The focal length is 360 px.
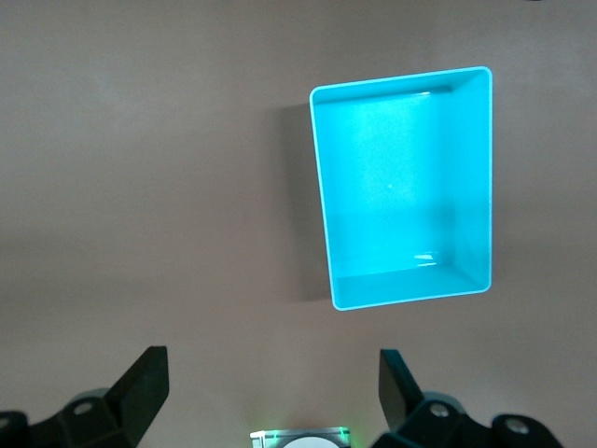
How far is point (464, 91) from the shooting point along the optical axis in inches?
20.96

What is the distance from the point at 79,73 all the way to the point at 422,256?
629 mm

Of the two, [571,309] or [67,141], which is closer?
[67,141]

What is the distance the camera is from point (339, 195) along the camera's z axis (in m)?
0.602

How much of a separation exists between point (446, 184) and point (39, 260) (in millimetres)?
708

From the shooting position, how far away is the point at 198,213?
23.88 inches

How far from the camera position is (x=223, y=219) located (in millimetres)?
610

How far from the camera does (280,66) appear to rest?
555 mm

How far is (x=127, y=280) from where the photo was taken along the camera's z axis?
0.632 meters

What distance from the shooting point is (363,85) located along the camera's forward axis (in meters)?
0.478

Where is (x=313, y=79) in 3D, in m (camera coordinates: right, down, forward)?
(0.020, -0.227, 0.561)

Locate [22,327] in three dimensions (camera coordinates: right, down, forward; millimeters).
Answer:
(-504, 184, 649)

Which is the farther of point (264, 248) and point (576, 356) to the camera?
point (576, 356)

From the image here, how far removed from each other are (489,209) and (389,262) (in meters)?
0.187

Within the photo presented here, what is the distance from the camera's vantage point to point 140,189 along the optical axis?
1.953 ft

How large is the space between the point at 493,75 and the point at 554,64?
96mm

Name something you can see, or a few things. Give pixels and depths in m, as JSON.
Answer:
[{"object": "bin", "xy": [406, 187], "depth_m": 0.601}]

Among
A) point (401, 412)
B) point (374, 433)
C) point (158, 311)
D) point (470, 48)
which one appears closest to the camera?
point (401, 412)
